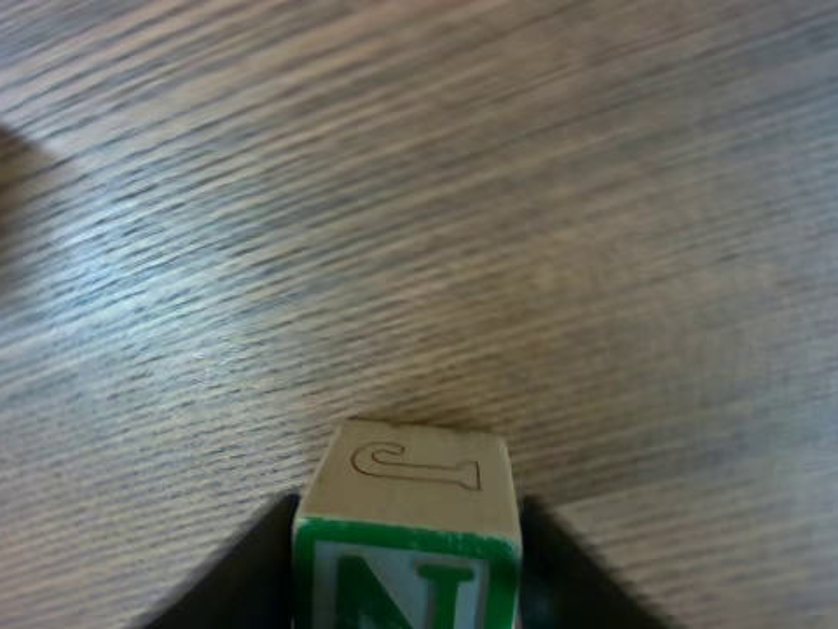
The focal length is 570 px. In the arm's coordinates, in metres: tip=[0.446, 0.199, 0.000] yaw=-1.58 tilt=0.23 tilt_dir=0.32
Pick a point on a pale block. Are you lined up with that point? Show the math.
Pale block: pixel (407, 539)
Going straight down, the gripper lands at: (407, 520)
Error right in the image ≈ 0.002 m
Error up in the image ≈ 0.010 m (as if seen from straight overhead; perspective puts the point's pixel below the landing spot)
Image right, in the arm's axes = (cos(yaw), sin(yaw)) = (cos(-1.58), sin(-1.58)) = (-0.009, -1.000)
Image up, in the arm's axes = (-sin(yaw), cos(yaw)) = (1.000, -0.009)
Move = error right * image right + error up * image up = 0.002 * (-0.009, -1.000) + 0.010 * (1.000, -0.009) = (0.010, -0.002) m
New position = tip + move = (0.446, 0.199) + (0.010, -0.002) = (0.456, 0.197) m
Length of the move = sqrt(0.010^2 + (-0.002)^2) = 0.010 m
Lined up (within 0.02 m)? 0.010 < 0.02, so yes
